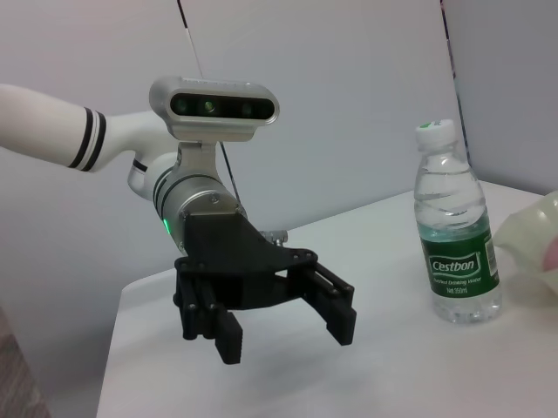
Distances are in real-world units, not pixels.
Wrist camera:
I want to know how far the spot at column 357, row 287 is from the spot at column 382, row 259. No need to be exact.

approximately 8 cm

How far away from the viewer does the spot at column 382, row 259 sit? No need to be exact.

approximately 66 cm

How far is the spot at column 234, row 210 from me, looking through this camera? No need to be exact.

approximately 41 cm

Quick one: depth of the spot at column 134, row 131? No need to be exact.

approximately 54 cm

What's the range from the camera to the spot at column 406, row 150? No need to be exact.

approximately 90 cm

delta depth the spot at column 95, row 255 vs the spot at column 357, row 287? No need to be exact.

approximately 23 cm

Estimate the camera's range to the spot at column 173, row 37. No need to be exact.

approximately 77 cm

